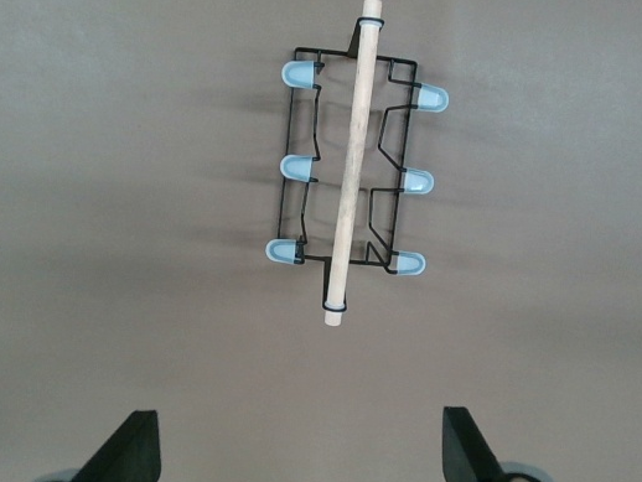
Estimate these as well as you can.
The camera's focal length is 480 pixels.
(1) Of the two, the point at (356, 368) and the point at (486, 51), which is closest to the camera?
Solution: the point at (486, 51)
